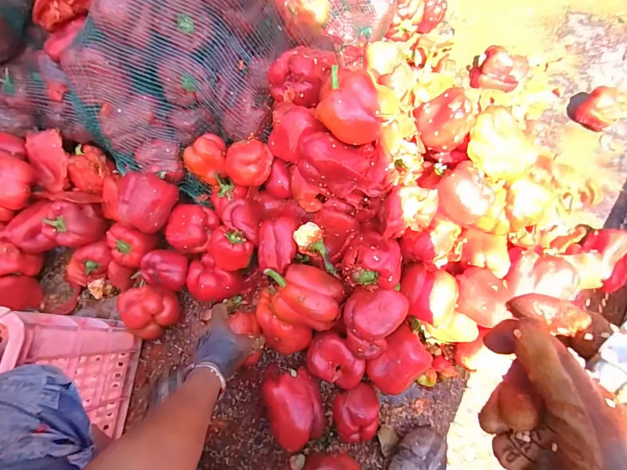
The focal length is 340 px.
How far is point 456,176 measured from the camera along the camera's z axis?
1.585ft

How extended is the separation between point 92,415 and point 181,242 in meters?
0.299

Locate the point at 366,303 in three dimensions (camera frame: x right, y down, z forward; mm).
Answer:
(78, 101, 494)

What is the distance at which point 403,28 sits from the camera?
83.4cm

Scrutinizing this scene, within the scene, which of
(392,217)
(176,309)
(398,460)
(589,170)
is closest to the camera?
(392,217)

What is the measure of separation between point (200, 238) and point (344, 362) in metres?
0.331

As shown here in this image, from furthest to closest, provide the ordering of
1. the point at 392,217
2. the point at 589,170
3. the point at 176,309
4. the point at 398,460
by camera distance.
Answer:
the point at 589,170
the point at 176,309
the point at 398,460
the point at 392,217

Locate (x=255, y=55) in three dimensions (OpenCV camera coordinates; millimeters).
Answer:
(-101, -315, 588)

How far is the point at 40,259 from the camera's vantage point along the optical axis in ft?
2.129

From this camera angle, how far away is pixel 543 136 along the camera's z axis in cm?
78.2

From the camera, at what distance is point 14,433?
0.248 m

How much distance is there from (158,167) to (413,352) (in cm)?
55.8

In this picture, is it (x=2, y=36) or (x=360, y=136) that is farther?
(x=2, y=36)

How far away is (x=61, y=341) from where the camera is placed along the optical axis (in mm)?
451

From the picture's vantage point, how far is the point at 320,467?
1.711 ft

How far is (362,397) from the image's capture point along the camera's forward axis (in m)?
0.573

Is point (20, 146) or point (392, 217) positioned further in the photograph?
point (20, 146)

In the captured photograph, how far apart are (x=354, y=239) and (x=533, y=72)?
0.710 m

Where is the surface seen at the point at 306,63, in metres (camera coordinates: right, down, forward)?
(-0.012, -0.277, 0.540)

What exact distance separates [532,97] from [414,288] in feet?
2.126

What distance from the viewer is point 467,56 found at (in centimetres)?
85.9

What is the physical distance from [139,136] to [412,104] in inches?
19.43

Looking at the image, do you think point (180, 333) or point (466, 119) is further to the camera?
point (180, 333)
